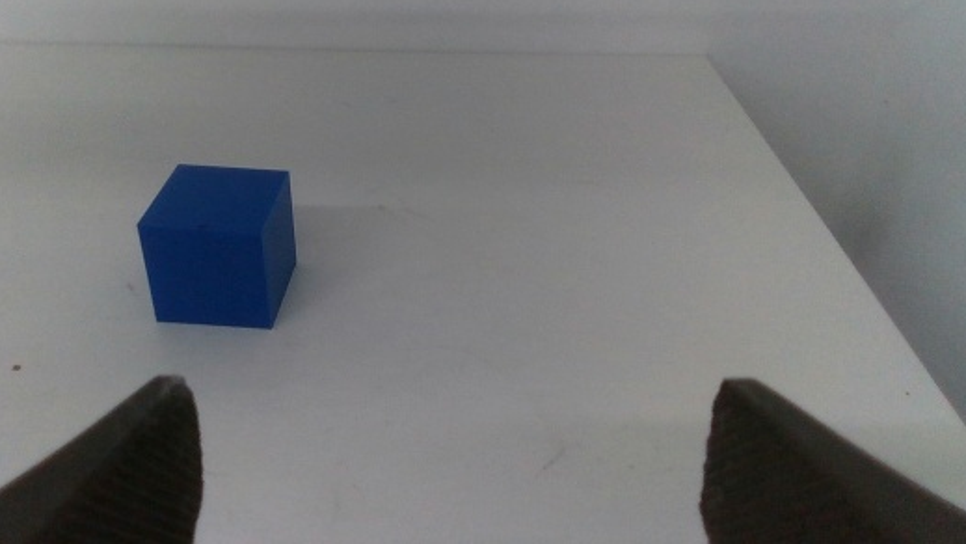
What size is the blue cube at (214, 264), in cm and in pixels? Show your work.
Real size ≈ 6.8 cm
Edges: (211, 322), (221, 168)
Size in pixels = √((221 - 211)² + (322 - 168)²) = 154 px
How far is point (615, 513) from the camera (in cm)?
28.3
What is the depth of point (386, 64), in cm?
61.6
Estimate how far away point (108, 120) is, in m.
0.531
